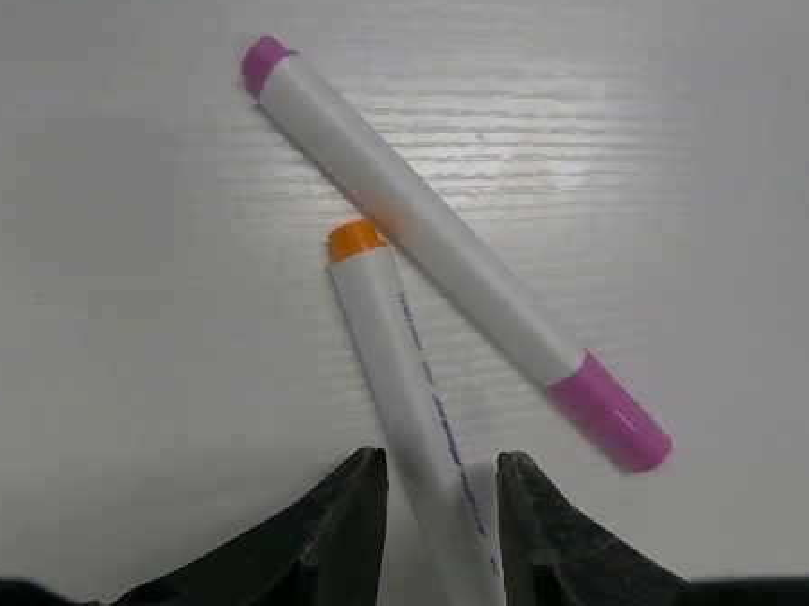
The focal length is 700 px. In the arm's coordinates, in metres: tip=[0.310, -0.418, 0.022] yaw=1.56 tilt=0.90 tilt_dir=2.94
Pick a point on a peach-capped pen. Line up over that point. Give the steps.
Peach-capped pen: at (458, 533)
Spot straight below the gripper: (435, 461)
Gap right in the picture ~ 0.005 m
Gap up in the picture ~ -0.016 m
Picture right, in the arm's axes = (cos(yaw), sin(yaw)) = (cos(1.56), sin(1.56)) = (0.011, 1.000)
Picture up, in the arm's axes = (-sin(yaw), cos(yaw)) = (-1.000, 0.011)
Move = gap right * picture right + gap up * picture up = 0.005 * (0.011, 1.000) + (-0.016) * (-1.000, 0.011) = (0.016, 0.005) m
New position = tip + move = (0.310, -0.418) + (0.016, 0.005) = (0.326, -0.413) m
Length of the move = sqrt(0.016**2 + 0.005**2) = 0.017 m
Lined up to begin with (within 0.02 m)? 0.017 < 0.02, so yes
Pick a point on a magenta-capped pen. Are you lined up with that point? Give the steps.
Magenta-capped pen: at (300, 99)
Spot straight below the gripper: (435, 461)
Gap right in the picture ~ -0.028 m
Gap up in the picture ~ 0.075 m
Picture right, in the arm's axes = (cos(yaw), sin(yaw)) = (cos(1.56), sin(1.56)) = (0.011, 1.000)
Picture up, in the arm's axes = (-sin(yaw), cos(yaw)) = (-1.000, 0.011)
Move = gap right * picture right + gap up * picture up = -0.028 * (0.011, 1.000) + 0.075 * (-1.000, 0.011) = (-0.075, -0.027) m
New position = tip + move = (0.310, -0.418) + (-0.075, -0.027) = (0.235, -0.445) m
Length of the move = sqrt((-0.075)**2 + (-0.027)**2) = 0.080 m
Lined up (within 0.02 m)? 0.080 >= 0.02, so no
